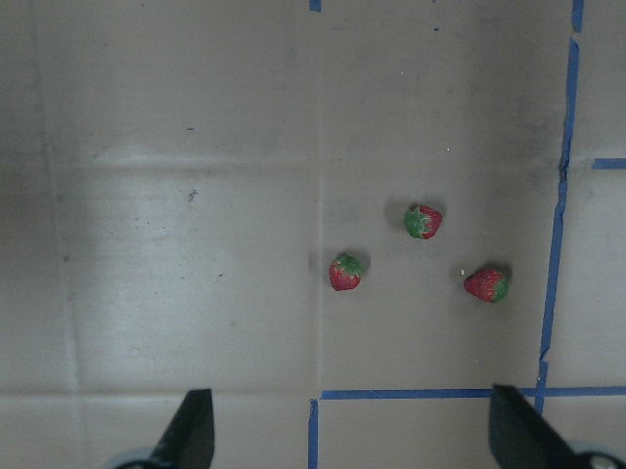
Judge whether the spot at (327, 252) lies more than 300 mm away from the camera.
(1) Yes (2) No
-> (1) Yes
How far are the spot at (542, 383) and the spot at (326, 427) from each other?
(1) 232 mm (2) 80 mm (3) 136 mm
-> (1) 232 mm
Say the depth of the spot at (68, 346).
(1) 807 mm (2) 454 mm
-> (2) 454 mm
